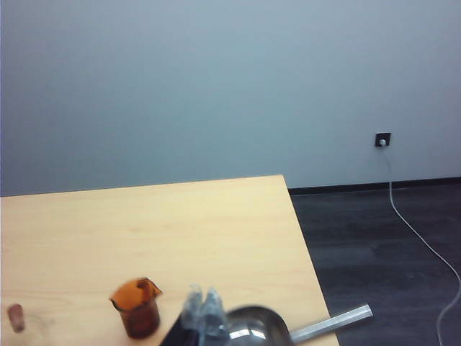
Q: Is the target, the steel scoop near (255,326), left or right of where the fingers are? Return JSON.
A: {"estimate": "right"}
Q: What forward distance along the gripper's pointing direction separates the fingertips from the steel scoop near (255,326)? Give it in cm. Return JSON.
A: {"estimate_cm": 19.7}
